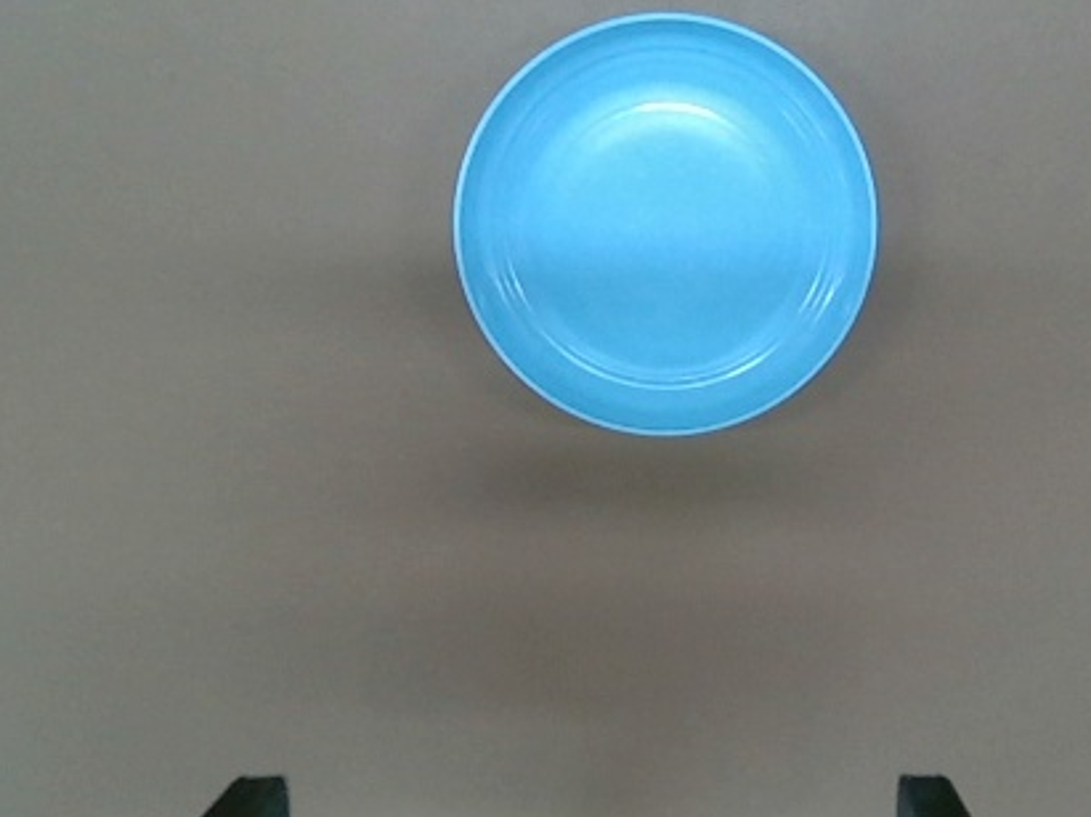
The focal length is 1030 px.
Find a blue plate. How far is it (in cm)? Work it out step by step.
Pixel: (667, 210)
Edge pixels: (455, 224), (874, 224)
Apparent span = 874 − 455 = 419 px
Physical span ≈ 19.6 cm
Depth = focal length × physical span ÷ apparent span = 1030 × 19.6 ÷ 419 = 48.2 cm
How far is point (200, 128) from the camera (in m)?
0.487
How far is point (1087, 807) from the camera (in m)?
0.610
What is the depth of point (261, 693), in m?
0.584
